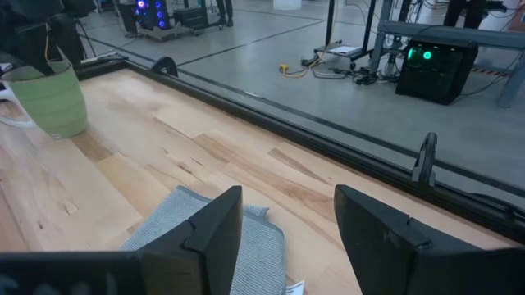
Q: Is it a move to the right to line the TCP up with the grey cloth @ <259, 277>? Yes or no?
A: no
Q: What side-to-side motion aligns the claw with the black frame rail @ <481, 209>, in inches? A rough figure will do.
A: 8 inches to the right
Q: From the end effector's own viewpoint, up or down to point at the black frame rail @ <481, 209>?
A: down
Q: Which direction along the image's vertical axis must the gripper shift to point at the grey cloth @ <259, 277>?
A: down
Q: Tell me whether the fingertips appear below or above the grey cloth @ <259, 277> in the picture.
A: above
